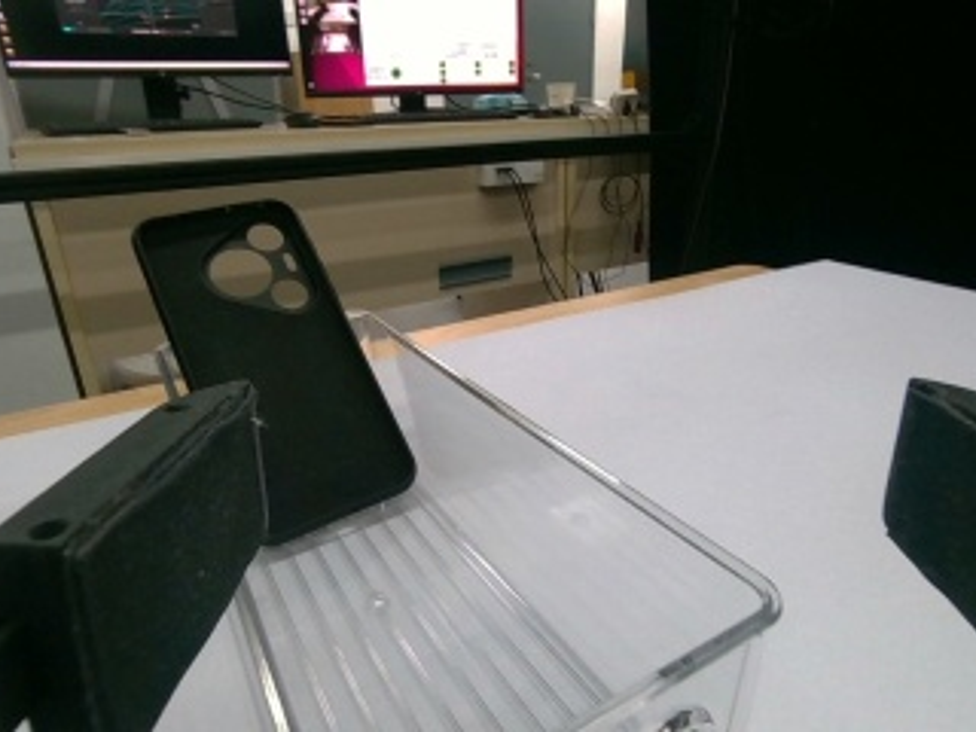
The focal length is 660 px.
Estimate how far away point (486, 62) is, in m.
1.785
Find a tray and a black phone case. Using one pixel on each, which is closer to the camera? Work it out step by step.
Tray: pixel (507, 602), depth ~ 24.1 cm
Black phone case: pixel (260, 327), depth ~ 30.8 cm
Depths: 24.1 < 30.8
Answer: tray
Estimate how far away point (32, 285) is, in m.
1.186
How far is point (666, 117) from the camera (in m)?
1.503
